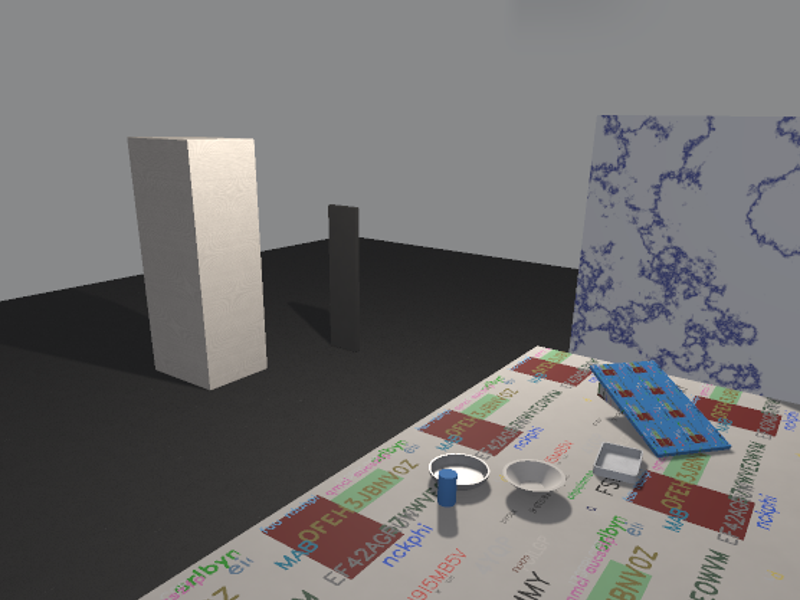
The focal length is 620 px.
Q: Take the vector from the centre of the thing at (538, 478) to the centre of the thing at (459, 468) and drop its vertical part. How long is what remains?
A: Approximately 0.105 m
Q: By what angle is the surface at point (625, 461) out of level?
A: Approximately 1°
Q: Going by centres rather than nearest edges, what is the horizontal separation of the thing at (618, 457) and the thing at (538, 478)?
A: Approximately 0.161 m
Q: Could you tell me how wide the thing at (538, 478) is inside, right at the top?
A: Approximately 0.077 m
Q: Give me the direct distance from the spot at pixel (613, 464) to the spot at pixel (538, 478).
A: Approximately 0.138 m
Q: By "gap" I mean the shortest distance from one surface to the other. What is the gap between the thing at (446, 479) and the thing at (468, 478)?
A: Approximately 0.008 m
